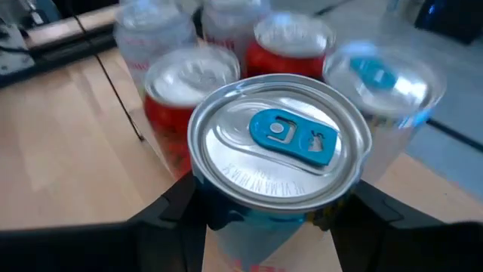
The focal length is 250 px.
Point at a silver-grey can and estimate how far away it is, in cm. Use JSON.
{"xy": [393, 86], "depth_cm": 11.4}
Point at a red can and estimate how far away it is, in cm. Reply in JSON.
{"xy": [294, 41], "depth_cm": 16.2}
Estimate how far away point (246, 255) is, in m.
0.097
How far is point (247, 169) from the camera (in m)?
0.071
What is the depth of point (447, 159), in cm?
129.3
